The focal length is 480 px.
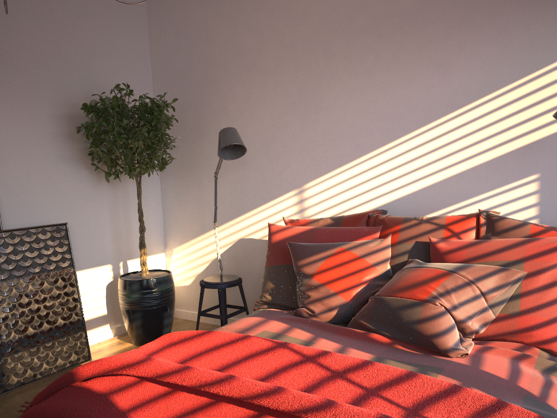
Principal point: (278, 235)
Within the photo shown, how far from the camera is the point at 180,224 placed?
14.3ft

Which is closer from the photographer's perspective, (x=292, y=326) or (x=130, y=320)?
(x=292, y=326)

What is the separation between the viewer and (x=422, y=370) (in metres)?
1.82

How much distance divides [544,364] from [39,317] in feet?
9.85

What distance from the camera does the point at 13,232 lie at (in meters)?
3.18

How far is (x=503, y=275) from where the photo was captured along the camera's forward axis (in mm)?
2173

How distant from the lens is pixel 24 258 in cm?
322

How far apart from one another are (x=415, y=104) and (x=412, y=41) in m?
0.39

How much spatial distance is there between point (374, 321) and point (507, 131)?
1.43m

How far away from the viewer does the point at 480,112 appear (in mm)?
2849

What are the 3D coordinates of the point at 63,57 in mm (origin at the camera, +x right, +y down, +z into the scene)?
(-1607, -1333, 3607)

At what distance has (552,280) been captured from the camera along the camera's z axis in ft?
7.06

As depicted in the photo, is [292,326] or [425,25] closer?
[292,326]

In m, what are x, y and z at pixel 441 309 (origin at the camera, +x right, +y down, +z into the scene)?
(0.70, 0.32, 2.05)

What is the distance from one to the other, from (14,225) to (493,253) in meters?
3.05

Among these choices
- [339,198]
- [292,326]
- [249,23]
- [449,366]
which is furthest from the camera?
[249,23]

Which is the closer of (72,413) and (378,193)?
(72,413)

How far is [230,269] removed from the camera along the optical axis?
409 centimetres

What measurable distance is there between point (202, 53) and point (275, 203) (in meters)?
1.40

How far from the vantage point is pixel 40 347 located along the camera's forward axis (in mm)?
3252

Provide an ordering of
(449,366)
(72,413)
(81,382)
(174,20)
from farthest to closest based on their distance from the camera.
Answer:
(174,20)
(81,382)
(449,366)
(72,413)

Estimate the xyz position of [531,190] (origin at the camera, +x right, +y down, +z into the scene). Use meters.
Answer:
(1.44, -0.26, 2.75)

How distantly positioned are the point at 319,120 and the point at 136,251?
6.50 ft
